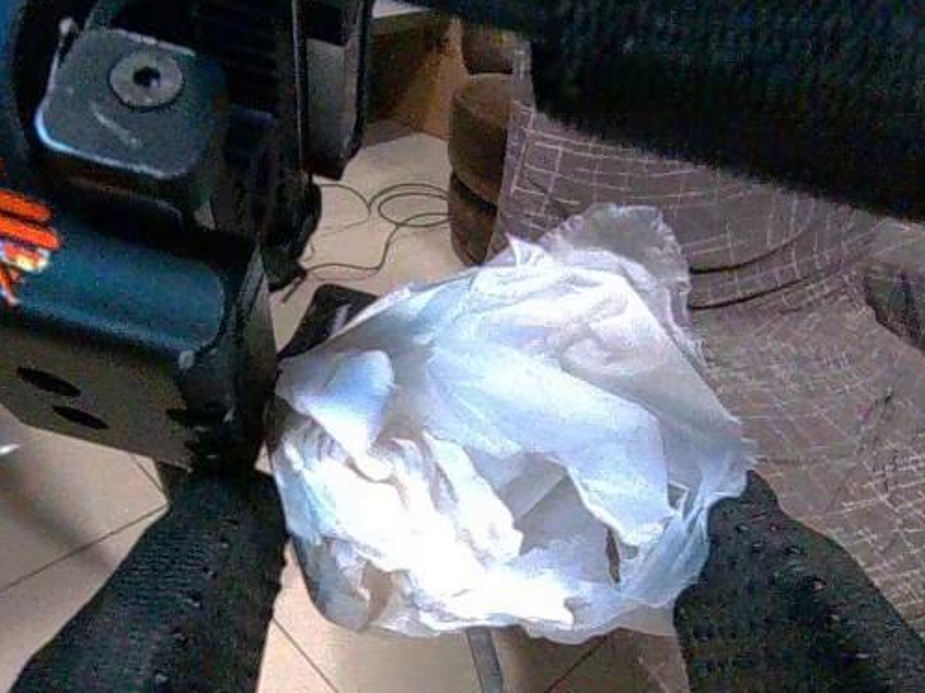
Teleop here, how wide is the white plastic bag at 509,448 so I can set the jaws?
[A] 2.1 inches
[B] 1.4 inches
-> [A]
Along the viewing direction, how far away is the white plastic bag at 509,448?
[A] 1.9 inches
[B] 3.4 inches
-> [B]
